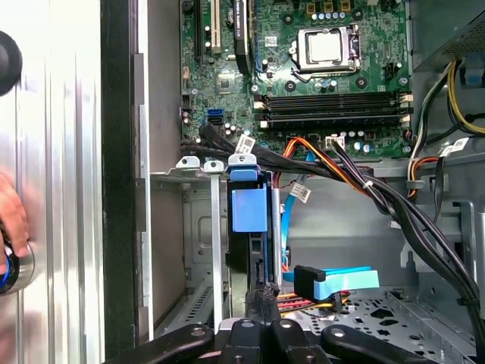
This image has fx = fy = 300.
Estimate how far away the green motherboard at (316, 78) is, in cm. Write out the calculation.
Real size ≈ 24.4 cm
Opposite edges: (183, 78), (409, 78)
Size in pixels = 409 - 183 = 226 px
Depth = focal length * real size / size in pixels = 300 * 24.4 / 226 = 32.4 cm
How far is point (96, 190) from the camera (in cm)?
36.0
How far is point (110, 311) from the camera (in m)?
0.172
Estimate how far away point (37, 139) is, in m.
0.366
